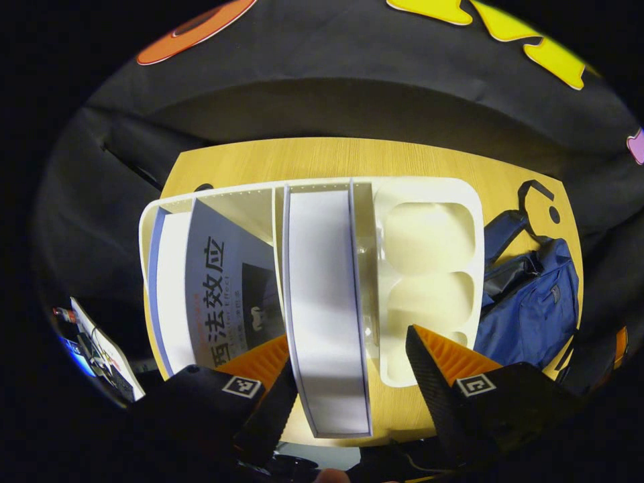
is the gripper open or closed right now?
the gripper is open, with a gap between its two fingers.
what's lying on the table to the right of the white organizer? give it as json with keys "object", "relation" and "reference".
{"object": "blue bag", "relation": "right of", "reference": "white organizer"}
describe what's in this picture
a fisheye view from a gripper with black and orange fingers over a wooden table, where a white organizer holds books beside a blue bag, with dark fabric all around.
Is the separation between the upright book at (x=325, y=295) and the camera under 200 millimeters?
yes
